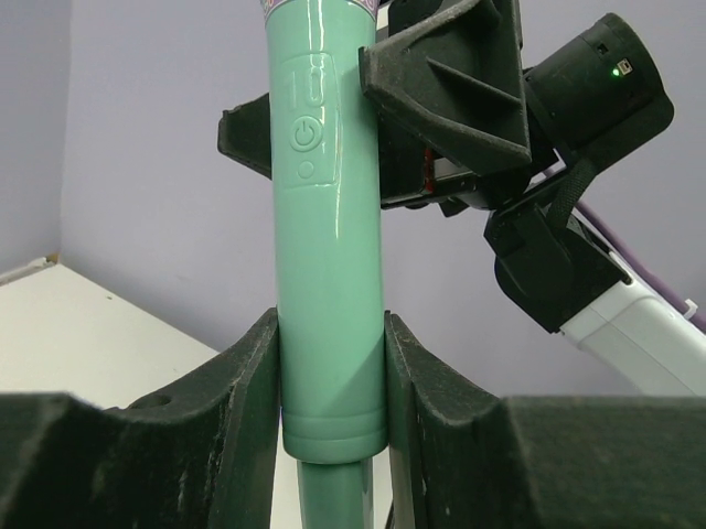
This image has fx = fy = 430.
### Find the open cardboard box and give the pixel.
I can't answer that: there isn't an open cardboard box in the photo.

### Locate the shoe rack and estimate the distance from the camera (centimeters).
I can't tell, because I don't see any shoe rack.

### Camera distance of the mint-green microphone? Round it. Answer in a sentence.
I'd estimate 12 cm.

